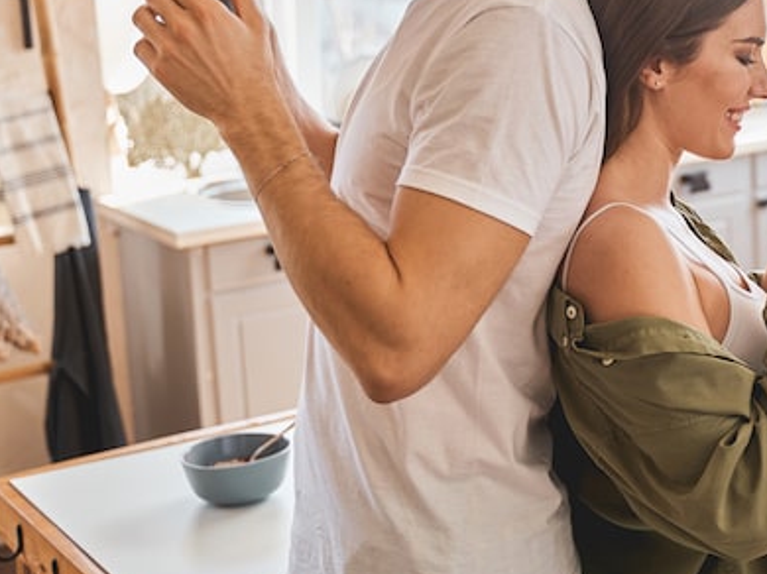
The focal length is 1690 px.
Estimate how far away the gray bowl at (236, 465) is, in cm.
212.1
